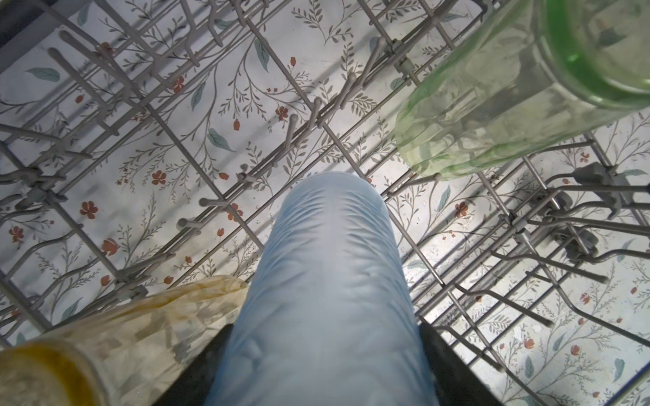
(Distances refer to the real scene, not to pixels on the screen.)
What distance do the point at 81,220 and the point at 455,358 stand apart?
0.33 metres

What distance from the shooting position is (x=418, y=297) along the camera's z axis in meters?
0.26

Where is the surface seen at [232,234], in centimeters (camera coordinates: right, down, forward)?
(-8.9, 2.9, 23.1)

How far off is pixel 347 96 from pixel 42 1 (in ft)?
0.98

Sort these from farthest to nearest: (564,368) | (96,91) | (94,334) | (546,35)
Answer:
(564,368), (96,91), (94,334), (546,35)

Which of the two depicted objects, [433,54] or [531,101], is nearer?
[531,101]

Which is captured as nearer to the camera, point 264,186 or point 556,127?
point 556,127

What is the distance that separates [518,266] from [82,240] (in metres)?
0.46

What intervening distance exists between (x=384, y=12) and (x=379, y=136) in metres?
0.12

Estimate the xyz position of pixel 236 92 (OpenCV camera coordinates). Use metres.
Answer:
(-0.090, -0.104, 0.239)

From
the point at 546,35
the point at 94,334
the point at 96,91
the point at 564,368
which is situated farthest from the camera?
the point at 564,368

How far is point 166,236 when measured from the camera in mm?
241

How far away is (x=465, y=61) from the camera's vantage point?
0.390 feet

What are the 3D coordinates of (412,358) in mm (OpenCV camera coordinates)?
(24, 39, 65)

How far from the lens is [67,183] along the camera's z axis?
0.765ft

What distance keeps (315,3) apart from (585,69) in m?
0.24

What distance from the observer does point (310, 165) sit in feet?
0.81

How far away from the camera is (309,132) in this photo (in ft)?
0.81

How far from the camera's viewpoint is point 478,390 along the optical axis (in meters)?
0.06

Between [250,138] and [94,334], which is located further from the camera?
[250,138]

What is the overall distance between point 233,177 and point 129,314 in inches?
5.74

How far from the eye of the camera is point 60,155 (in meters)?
0.23

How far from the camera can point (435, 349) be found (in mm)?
78
